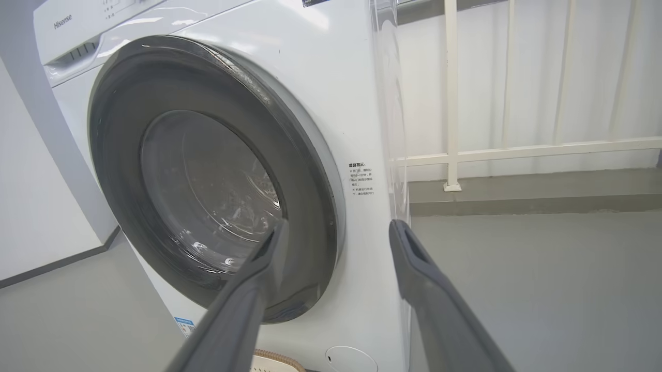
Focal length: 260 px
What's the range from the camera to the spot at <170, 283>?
That's 19.3 inches.
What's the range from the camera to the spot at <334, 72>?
That's 10.6 inches.
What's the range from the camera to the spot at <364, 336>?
That's 16.8 inches.
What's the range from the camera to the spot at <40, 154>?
That's 43.5 inches.
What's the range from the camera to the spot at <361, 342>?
That's 17.1 inches.
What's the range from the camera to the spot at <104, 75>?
That's 13.0 inches.
